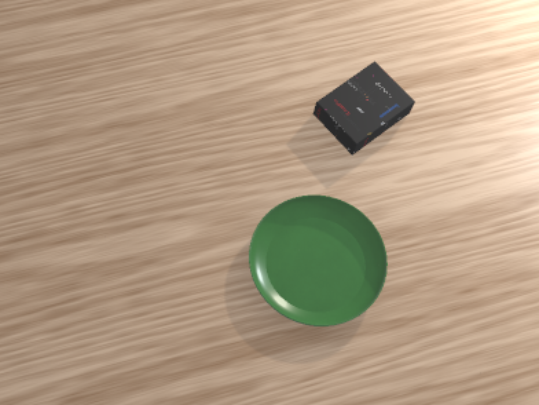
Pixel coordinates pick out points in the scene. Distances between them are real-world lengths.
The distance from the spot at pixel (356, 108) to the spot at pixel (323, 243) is 7.4in.
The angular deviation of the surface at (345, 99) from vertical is 90 deg.
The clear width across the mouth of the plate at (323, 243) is 6.6in.
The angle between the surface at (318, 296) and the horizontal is 0 deg.
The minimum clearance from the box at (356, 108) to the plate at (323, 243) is 3.1in.
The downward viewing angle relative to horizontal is 65 deg.
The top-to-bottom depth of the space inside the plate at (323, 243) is 0.8in.
